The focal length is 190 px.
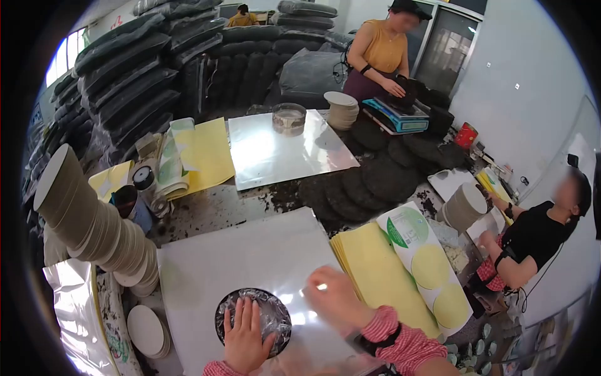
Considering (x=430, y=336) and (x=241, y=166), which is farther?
(x=241, y=166)

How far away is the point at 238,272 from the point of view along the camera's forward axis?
45.8cm

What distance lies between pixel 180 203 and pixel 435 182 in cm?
115.8

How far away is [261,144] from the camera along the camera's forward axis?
797mm

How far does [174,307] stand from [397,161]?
95.4cm

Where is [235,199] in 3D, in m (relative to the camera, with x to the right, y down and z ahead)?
(-0.271, 0.010, 0.623)

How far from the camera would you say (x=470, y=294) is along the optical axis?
0.727m

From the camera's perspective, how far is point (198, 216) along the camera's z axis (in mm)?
551

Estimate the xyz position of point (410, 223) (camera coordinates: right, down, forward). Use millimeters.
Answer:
(332, 94, 605)

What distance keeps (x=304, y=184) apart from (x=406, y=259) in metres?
0.427

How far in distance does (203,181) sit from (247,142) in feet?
0.868

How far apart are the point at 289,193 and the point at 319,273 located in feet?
1.176

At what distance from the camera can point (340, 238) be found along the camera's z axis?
21.38 inches

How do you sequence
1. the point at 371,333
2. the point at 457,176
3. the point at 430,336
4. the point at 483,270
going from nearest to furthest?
the point at 371,333, the point at 430,336, the point at 483,270, the point at 457,176

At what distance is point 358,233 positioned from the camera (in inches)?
22.71

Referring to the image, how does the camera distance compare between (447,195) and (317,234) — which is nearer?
(317,234)

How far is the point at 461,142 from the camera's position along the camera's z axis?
4.056 feet

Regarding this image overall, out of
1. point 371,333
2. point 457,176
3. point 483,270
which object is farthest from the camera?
point 457,176

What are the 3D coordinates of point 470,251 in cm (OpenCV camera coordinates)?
(68.6, 24.4, 61.7)

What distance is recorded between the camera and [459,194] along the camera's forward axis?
23.02 inches

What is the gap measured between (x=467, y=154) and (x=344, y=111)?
1.187 meters

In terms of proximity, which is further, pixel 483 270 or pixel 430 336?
pixel 483 270

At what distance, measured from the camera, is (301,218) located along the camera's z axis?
581mm
